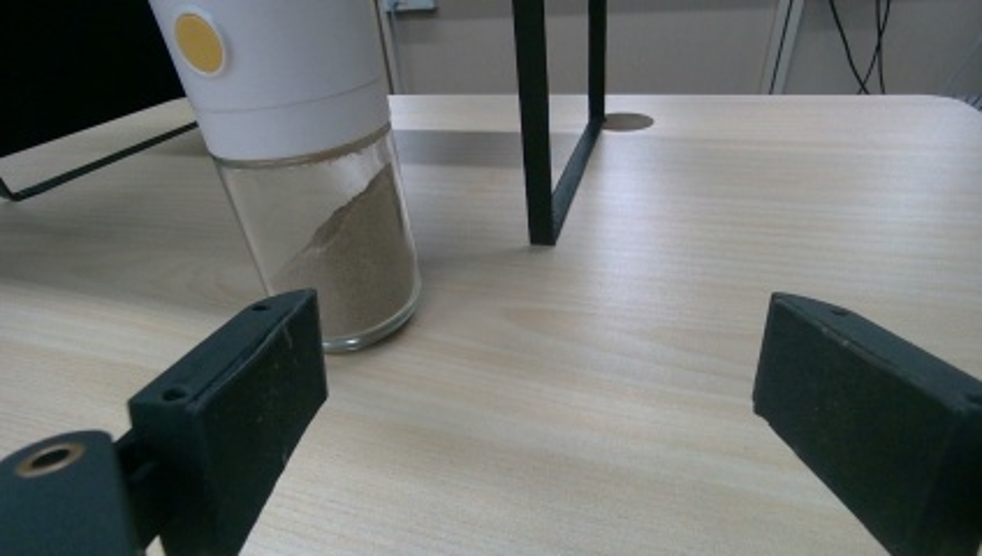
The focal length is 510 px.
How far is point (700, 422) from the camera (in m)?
0.204
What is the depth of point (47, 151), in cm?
58.2
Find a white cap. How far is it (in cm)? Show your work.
Location: (276, 61)
Edges: (181, 79), (383, 79)
Apparent size = 383 - 181 = 202 px
True size ≈ 7.5 cm
Depth = focal length × true size / apparent size = 510 × 7.5 / 202 = 18.9 cm
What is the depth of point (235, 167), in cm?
20.4
